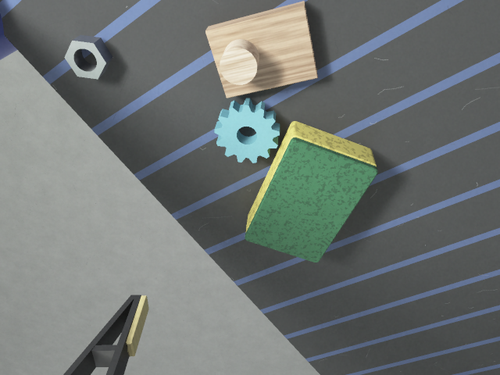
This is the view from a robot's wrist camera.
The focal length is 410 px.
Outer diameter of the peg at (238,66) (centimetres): 2.4
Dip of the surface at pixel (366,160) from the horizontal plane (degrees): 89
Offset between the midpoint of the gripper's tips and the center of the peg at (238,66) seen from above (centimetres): 4.6
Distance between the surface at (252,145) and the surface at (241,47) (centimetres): 8.2
